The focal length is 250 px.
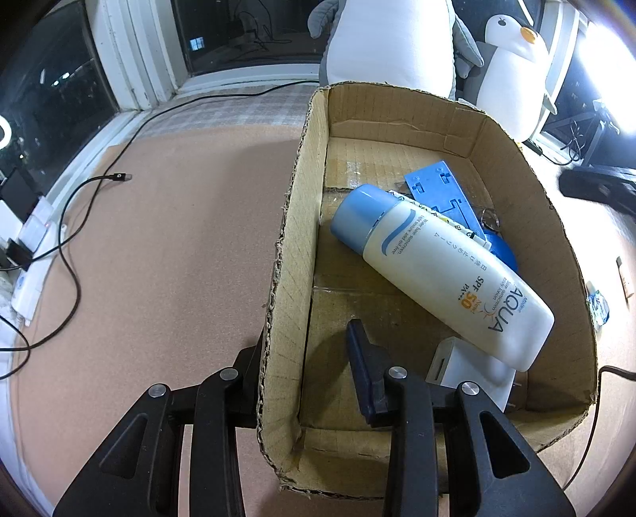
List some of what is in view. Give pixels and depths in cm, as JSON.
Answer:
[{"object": "pale blue cap", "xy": [363, 215], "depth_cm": 13.5}, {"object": "blue flat plastic bracket", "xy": [441, 195], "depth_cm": 15.7}, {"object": "blue round lid", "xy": [503, 250], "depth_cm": 14.0}, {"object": "white rectangular block", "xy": [469, 370], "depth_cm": 9.4}]

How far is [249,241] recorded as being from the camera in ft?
0.554

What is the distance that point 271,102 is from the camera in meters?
0.285

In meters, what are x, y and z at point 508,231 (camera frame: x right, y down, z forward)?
(0.161, -0.028, 0.154)

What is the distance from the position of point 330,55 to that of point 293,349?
30.9cm

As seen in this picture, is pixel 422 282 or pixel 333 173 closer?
pixel 422 282

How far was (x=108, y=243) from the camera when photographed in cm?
17.3

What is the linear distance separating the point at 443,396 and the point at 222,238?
0.165 m

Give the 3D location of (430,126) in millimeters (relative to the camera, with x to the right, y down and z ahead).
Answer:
(116, -137, 195)

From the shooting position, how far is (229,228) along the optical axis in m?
0.175

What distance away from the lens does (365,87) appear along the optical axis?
0.572 feet

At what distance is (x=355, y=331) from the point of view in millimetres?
109

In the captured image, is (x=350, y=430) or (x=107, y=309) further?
(x=107, y=309)

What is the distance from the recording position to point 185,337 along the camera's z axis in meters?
0.136

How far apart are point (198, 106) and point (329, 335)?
0.392 metres

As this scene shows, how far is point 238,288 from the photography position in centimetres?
15.2

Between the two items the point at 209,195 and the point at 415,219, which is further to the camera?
the point at 209,195
